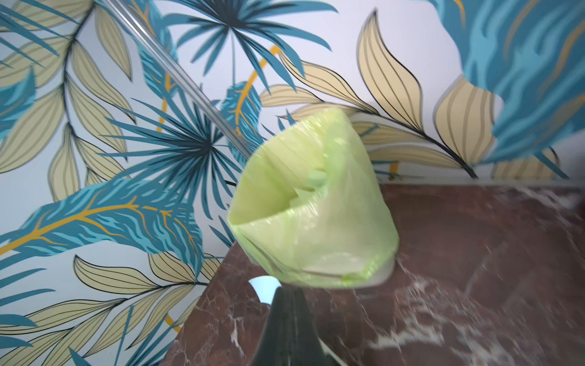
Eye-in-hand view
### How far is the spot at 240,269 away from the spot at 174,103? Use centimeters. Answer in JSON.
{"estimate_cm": 53.5}

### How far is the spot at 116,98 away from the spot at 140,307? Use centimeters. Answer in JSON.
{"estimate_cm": 56.3}

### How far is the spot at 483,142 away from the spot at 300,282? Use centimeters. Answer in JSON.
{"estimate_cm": 40.1}

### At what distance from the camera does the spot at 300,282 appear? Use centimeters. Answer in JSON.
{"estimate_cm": 35.0}

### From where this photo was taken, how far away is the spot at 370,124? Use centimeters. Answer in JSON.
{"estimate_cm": 45.8}

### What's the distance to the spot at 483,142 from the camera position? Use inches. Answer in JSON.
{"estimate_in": 14.5}

